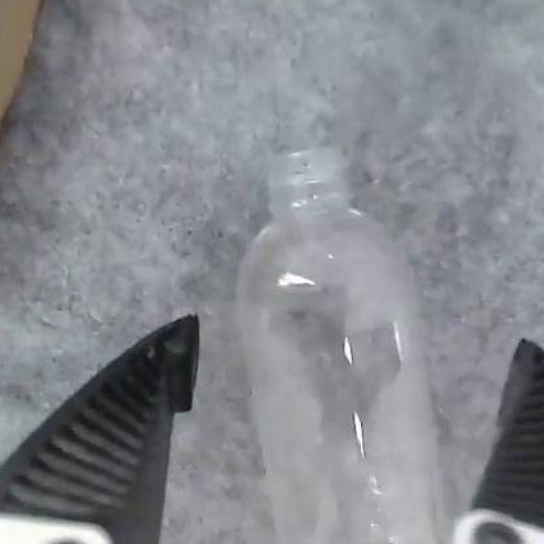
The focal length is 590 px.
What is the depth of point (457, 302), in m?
0.17
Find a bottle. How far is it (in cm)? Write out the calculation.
Pixel: (327, 302)
Edges: (250, 374), (421, 346)
Size in the image = sqrt((421 - 250)**2 + (374 - 346)**2) = 173 px
Actual size ~ 4.9 cm
Depth = focal length * actual size / size in the image = 590 * 4.9 / 173 = 16.7 cm
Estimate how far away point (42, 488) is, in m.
0.08
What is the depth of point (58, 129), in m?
0.15
